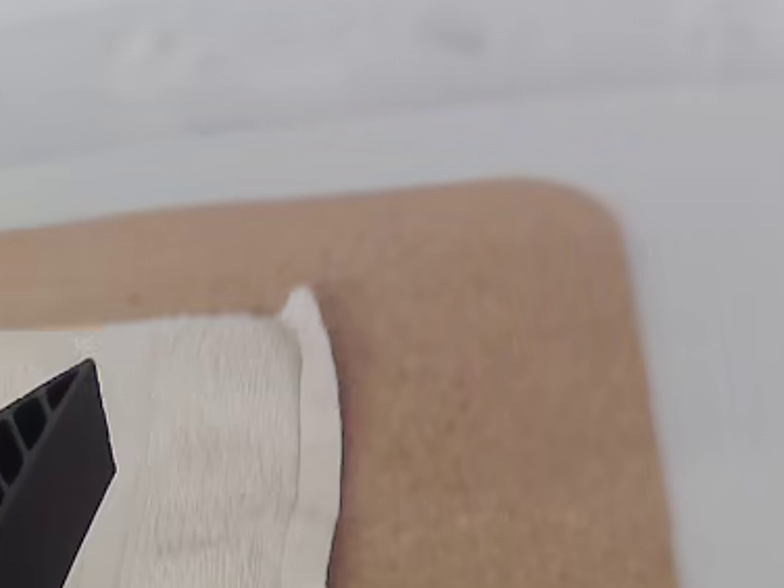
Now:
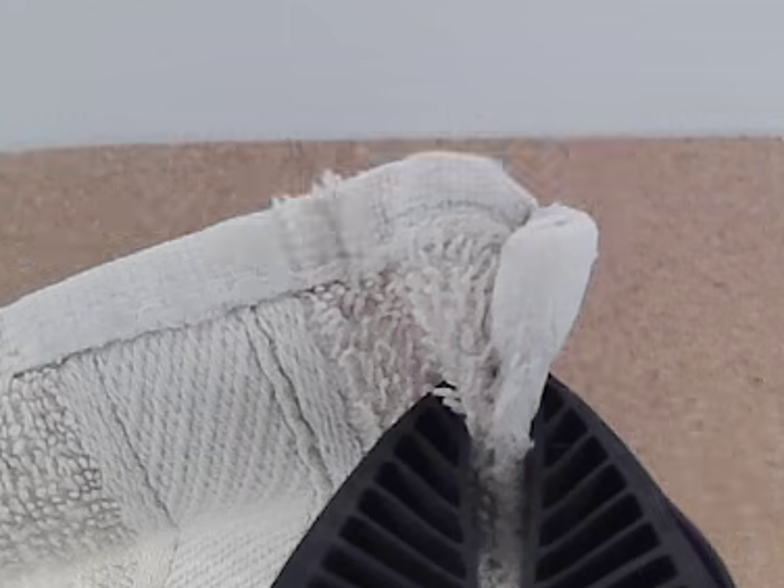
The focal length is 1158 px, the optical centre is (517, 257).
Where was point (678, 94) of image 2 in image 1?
[472, 155]
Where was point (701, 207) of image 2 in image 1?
[474, 198]
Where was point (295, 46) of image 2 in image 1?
[257, 155]
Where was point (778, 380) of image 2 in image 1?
[513, 272]
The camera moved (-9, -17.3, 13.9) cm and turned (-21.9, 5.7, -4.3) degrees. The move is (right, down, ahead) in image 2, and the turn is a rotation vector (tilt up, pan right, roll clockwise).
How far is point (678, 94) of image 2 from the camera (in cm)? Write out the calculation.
Match in image 1: (472, 155)
Lens distortion: small
With the camera's turn undone = (472, 155) rotated by (21.9, -5.7, 4.3) degrees = (369, -343)
Parallax in y = -343 - 94 = -437 px
Pixels from centre = -343 - 257 = -600 px
Depth = (focal length * move down - pixels from centre * move ahead) / parallax = (1158 * (-17.3) - (-600) * 13.9) / (-437) = (-20033.4 - (-8340)) / (-437) = -11693.4 / (-437) = 26.8 cm
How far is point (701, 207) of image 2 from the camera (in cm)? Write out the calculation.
Match in image 1: (474, 198)
Lens distortion: small
With the camera's turn undone = (474, 198) rotated by (21.9, -5.7, 4.3) degrees = (369, -290)
Parallax in y = -290 - 207 = -497 px
Pixels from centre = -290 - 257 = -547 px
Depth = (focal length * move down - pixels from centre * move ahead) / parallax = (1158 * (-17.3) - (-547) * 13.9) / (-497) = (-20033.4 - (-7603.3)) / (-497) = -12430.1 / (-497) = 25.0 cm
